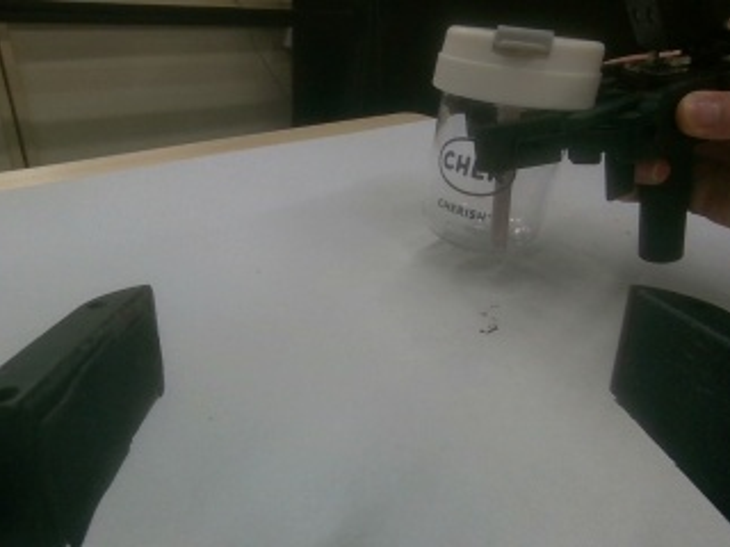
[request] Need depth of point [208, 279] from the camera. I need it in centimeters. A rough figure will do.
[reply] 27 cm
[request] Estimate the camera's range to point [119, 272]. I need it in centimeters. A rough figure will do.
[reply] 27 cm
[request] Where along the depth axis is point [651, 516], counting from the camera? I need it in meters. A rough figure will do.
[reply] 0.18 m
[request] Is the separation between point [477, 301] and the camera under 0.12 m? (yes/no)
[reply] no
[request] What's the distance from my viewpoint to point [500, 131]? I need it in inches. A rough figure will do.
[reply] 9 in
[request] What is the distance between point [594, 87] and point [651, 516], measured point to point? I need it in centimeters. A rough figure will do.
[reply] 19 cm
